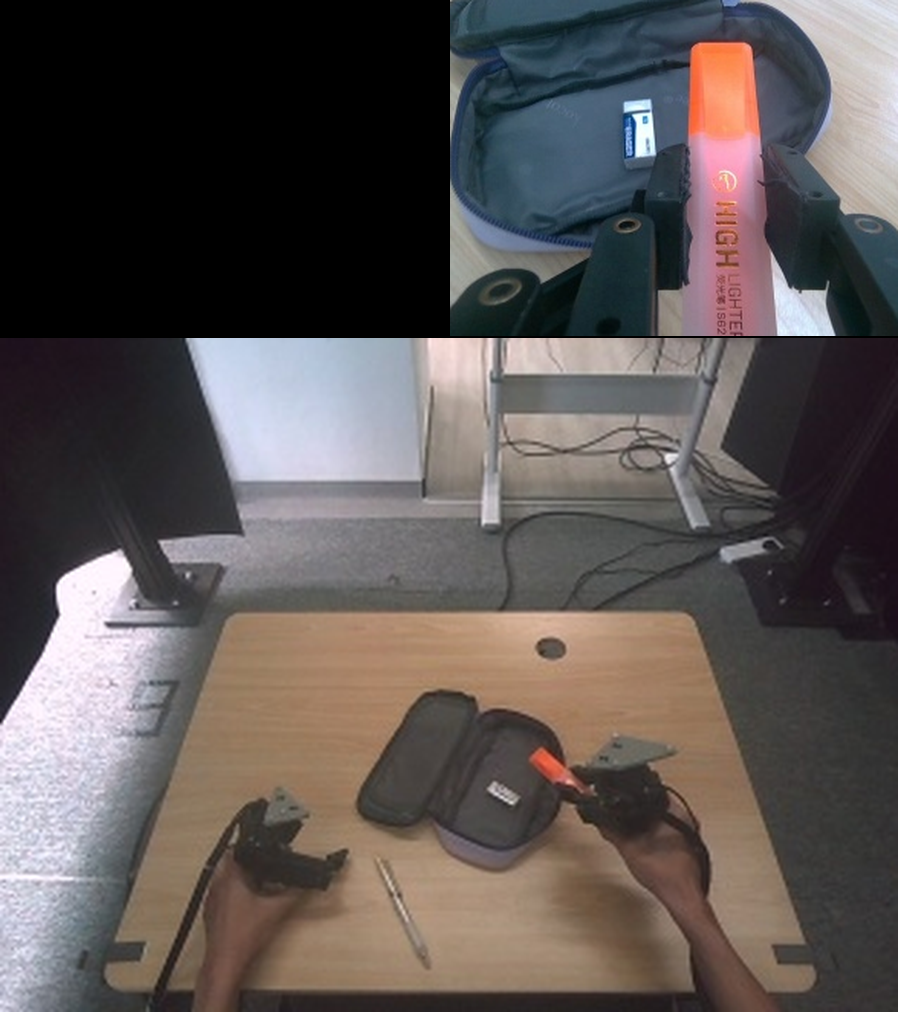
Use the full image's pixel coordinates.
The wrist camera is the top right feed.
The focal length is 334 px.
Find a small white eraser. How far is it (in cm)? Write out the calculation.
Position in the image: (637, 132)
Edge pixels: (625, 135), (654, 133)
Span in pixels = √((654 − 625)² + (135 − 133)²) = 29 px
Actual span ≈ 1.7 cm
Distance from the camera = focal length × actual span ÷ span in pixels = 334 × 1.7 ÷ 29 = 19.6 cm
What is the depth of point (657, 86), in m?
0.225
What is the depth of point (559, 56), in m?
0.219
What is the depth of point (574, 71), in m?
0.222
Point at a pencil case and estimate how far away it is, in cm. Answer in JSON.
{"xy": [564, 159], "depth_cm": 18.8}
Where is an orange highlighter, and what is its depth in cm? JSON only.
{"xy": [726, 199], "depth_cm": 8.8}
